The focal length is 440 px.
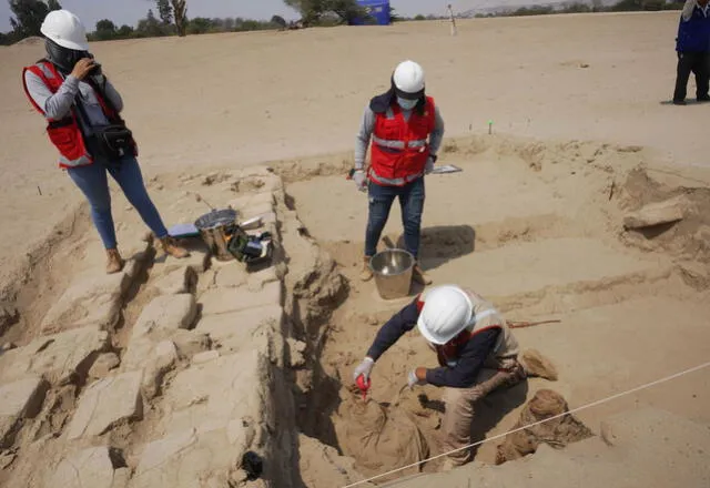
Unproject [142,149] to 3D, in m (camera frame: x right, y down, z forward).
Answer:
(-3.52, -1.57, 7.31)

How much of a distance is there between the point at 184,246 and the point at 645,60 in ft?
39.0

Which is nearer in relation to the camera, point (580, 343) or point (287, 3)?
point (580, 343)

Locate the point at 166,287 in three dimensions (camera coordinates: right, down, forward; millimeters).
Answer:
(-1431, 334, 3361)

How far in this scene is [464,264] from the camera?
4.43m

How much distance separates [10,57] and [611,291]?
20.4 meters

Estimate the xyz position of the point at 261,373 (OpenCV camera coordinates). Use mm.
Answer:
(-524, 723, 2469)

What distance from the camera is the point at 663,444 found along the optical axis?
2.19 meters

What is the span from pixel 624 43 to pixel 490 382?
1450cm

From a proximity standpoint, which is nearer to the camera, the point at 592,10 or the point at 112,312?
the point at 112,312

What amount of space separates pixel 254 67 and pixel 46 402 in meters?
12.3

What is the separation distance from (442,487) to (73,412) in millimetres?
2085

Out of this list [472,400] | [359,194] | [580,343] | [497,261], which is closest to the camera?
[472,400]

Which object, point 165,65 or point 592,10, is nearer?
point 165,65

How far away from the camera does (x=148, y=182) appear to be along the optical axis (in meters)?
5.87

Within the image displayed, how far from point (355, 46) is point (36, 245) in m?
13.1

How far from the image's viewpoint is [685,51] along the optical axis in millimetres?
6426

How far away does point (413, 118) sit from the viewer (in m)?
3.39

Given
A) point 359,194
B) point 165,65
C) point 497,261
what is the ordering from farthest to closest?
1. point 165,65
2. point 359,194
3. point 497,261

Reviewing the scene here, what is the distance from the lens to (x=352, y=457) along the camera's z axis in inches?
106

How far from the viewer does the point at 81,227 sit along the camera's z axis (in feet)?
15.5

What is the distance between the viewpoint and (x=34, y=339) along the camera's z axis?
2.98 m

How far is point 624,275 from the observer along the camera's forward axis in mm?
3998
